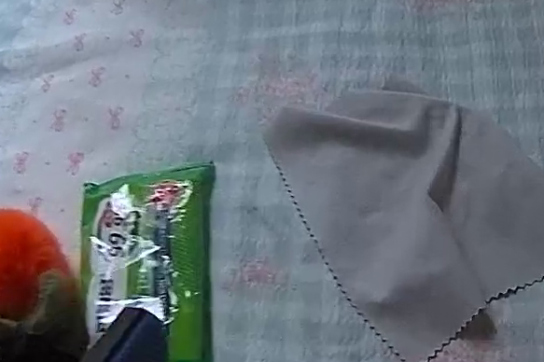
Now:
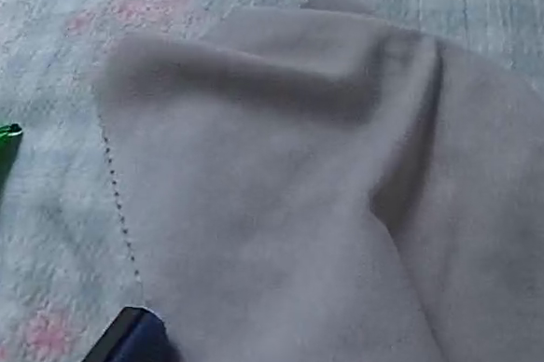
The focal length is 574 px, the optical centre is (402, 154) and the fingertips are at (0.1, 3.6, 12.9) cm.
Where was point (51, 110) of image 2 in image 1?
[234, 151]
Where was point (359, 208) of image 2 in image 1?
[423, 196]
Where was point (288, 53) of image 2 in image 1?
[379, 118]
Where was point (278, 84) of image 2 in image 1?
[375, 135]
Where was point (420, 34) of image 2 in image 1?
[448, 104]
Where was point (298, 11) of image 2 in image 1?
[380, 92]
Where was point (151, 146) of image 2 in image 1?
[309, 171]
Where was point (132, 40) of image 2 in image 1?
[288, 112]
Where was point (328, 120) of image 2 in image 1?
[404, 153]
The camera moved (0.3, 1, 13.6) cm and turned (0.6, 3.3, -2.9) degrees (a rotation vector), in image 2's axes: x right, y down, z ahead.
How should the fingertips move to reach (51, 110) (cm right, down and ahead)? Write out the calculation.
In image 1: (234, 151)
Lens distortion: too large to triangulate
Depth ≈ 15.1 cm
Right of the camera ≈ -10.7 cm
Down from the camera ≈ -1.3 cm
From the fingertips = (right, down, depth) − fingertips = (-10.7, -1.3, 15.1) − (0.1, 3.6, 12.9) = (-10.8, -4.9, 2.2) cm
Between the fingers? no
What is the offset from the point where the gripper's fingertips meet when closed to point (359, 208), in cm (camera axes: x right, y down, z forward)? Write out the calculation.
In image 1: (423, 196)
Lens distortion: small
Corrected for the turn = (423, 196) rotated by (-0.6, -3.3, 2.9) degrees = (388, 202)
Parallax in x = 388 − 359 = 29 px
Pixels from centre = 388 − 402 = -14 px
Depth = (focal length × move right − pixels from centre × move ahead) / parallax = (574 × 0.3 − (-14) × 13.6) / 29 = (172.2 − (-190.4)) / 29 = 362.6 / 29 = 12.5 cm
Right of the camera = (x − centre x) × depth / focal length = (359 − 402) × 12.5 / 574 = -0.9 cm
Down from the camera = (y − centre y) × depth / focal length = (208 − 154) × 12.5 / 574 = 1.2 cm
From the fingertips = (right, down, depth) − fingertips = (-0.9, 1.2, 12.5) − (0.1, 3.6, 12.9) = (-1.0, -2.4, -0.4) cm
Between the fingers? no
